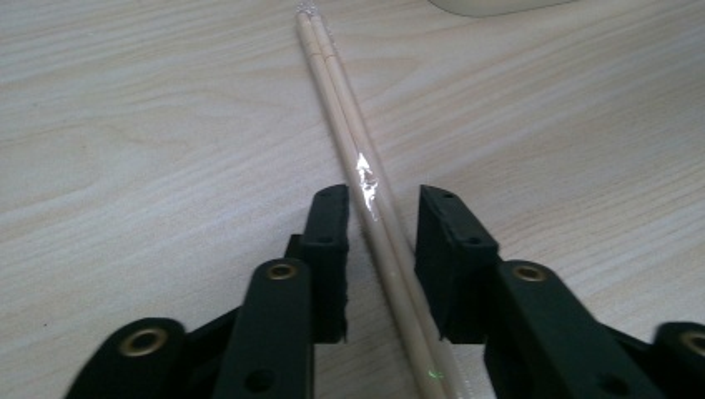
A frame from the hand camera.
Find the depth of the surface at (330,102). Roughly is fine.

0.14m

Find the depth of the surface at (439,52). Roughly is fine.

0.15m

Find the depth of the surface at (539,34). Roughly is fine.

0.16m

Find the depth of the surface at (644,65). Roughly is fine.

0.15m

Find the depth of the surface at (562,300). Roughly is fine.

0.06m

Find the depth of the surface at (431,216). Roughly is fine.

0.08m

